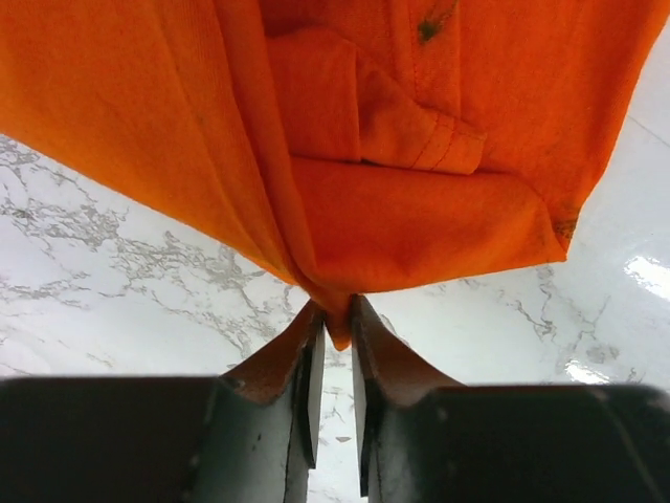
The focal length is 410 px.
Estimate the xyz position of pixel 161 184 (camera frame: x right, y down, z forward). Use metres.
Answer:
(-0.046, -0.017, 0.104)

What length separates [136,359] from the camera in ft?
0.872

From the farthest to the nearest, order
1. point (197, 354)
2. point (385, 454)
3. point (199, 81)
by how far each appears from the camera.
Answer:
point (197, 354), point (199, 81), point (385, 454)

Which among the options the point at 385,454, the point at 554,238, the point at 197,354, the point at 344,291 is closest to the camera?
the point at 385,454

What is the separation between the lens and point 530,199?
138mm

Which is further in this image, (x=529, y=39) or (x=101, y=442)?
(x=529, y=39)

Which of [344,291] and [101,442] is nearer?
[101,442]

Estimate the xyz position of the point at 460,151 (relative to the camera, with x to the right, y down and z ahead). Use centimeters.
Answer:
(3.7, -3.2, 12.7)

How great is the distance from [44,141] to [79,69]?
0.029 m

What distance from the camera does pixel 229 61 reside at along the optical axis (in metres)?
0.086

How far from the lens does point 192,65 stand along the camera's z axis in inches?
3.34

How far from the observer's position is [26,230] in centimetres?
21.3

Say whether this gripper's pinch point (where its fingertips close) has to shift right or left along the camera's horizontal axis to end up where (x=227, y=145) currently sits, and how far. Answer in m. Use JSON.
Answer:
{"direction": "left", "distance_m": 0.023}

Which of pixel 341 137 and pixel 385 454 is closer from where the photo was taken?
pixel 385 454

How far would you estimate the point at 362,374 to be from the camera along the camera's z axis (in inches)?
3.25

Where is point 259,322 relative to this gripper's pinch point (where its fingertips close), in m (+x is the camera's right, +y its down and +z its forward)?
(-0.042, 0.018, 0.071)

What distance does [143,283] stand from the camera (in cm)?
21.9

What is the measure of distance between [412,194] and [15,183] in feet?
0.632

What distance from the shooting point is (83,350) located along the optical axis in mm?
272

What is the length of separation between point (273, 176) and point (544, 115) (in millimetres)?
91

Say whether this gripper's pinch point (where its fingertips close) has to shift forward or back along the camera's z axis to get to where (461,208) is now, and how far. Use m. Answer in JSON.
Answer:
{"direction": "back", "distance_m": 0.019}

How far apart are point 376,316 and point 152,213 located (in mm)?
125

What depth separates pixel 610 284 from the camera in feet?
0.538

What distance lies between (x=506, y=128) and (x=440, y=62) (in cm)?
3.1

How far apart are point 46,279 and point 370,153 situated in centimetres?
21.3

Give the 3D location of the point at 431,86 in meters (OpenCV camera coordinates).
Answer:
(0.028, -0.052, 0.128)

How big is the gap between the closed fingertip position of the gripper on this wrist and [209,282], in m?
0.088
